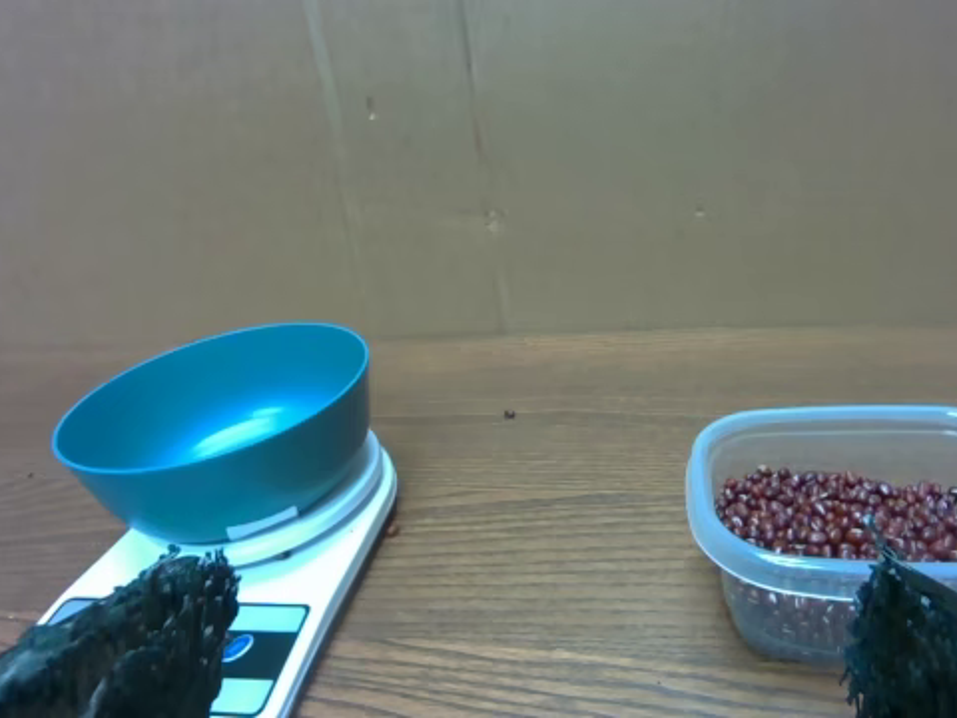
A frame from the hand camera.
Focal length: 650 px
Can you tell me the distance from the gripper's fingers to the white scale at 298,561, in centimetres? Just the number.
Answer:
29.4
In this picture, the bowl at 194,419 is left of the gripper or right?
Answer:
left
How far forward must the end effector still travel before its fingertips draw even with the bowl at 194,419, in centimetres? Just the number.
Answer:
29.7
